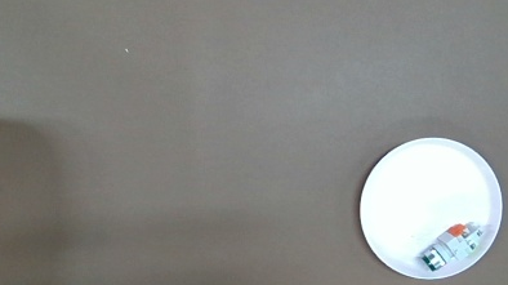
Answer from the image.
Is the breadth of the white plate at (432,183) smaller than 30 cm? True or false?
True
How far is the white plate at (432,183) from where the picture was taken?
64.8 cm
